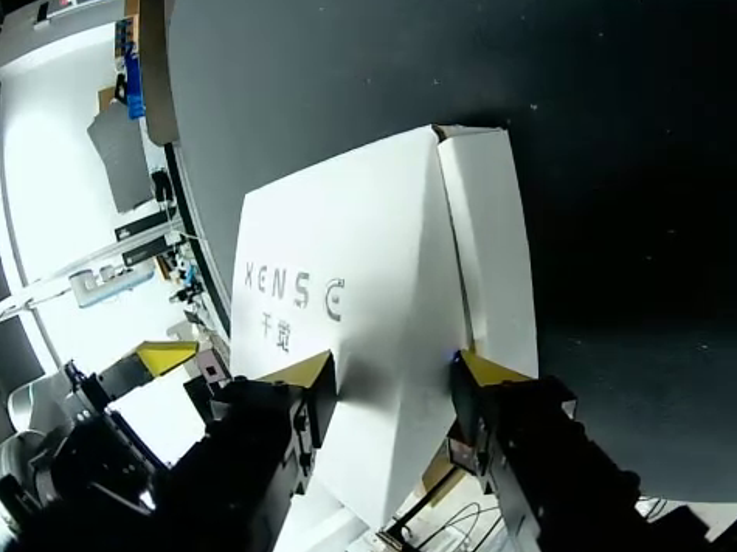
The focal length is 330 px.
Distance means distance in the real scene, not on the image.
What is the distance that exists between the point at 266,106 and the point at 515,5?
221mm

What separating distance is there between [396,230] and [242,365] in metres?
0.16

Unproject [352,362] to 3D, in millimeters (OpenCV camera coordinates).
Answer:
(-6, 32, 118)

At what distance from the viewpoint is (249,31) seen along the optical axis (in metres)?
0.22

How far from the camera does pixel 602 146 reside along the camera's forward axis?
8.1cm

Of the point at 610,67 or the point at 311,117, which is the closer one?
the point at 610,67

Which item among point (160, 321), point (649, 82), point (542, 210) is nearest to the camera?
point (649, 82)

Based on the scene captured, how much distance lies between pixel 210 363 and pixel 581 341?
11.081 feet

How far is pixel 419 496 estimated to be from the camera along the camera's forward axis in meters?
1.38

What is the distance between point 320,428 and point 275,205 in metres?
0.12

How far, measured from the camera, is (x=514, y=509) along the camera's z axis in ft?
0.16

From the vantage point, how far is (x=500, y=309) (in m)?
0.11

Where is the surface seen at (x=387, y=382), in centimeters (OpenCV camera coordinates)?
(0.6, 3.6, 10.6)

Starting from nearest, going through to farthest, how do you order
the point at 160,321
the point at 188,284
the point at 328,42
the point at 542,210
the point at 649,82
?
the point at 649,82, the point at 542,210, the point at 328,42, the point at 188,284, the point at 160,321

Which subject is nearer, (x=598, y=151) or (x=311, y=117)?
(x=598, y=151)

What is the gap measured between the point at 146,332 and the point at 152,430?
3.638 ft

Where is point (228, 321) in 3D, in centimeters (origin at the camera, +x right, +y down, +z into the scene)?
(-60.6, 20.7, 132.4)

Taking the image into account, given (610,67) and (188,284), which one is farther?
(188,284)

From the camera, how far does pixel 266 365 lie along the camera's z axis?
17.8 cm

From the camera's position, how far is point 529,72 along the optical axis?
8.9 centimetres

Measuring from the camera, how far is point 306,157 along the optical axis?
22.1 centimetres

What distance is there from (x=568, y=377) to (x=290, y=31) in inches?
10.65

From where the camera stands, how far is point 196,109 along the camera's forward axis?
429mm
